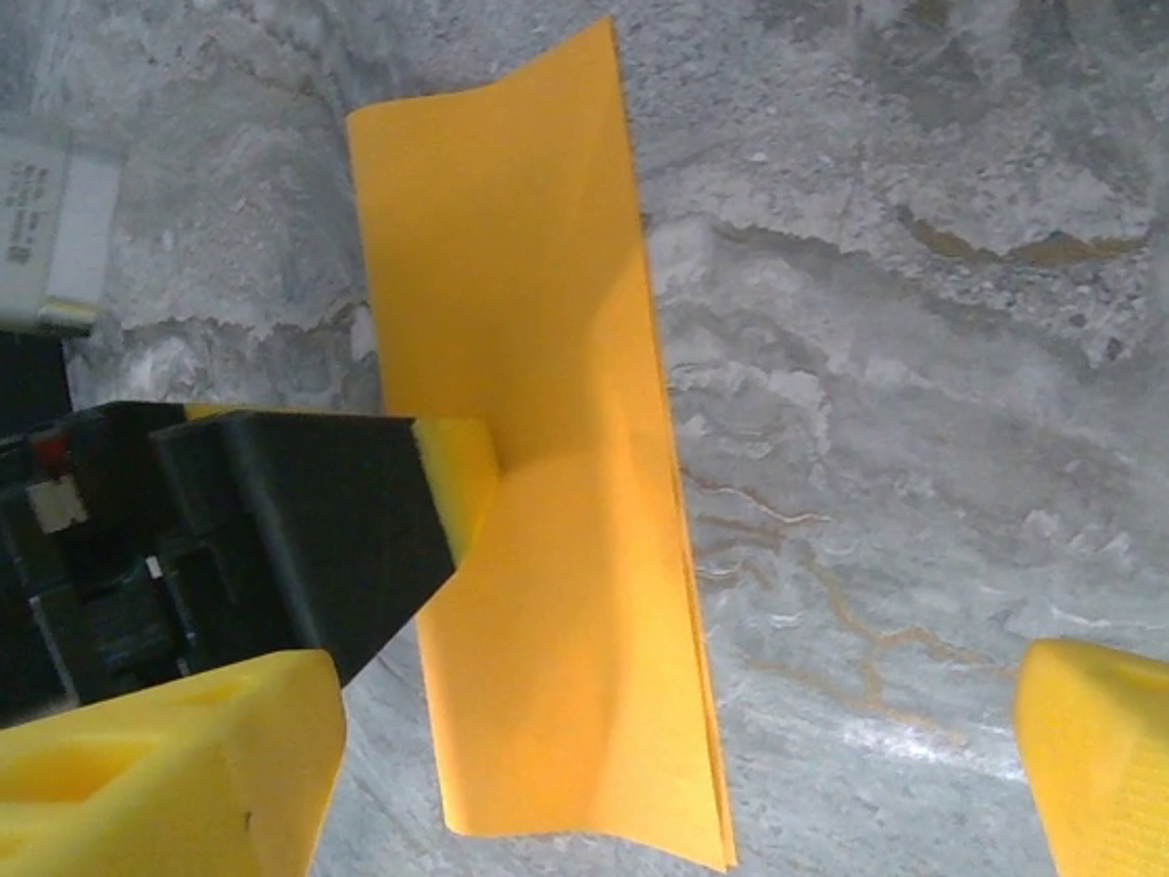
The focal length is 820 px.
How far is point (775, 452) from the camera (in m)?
0.168
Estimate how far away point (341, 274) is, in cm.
27.6
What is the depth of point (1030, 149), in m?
0.130
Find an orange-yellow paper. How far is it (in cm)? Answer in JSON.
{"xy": [564, 648], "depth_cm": 21.6}
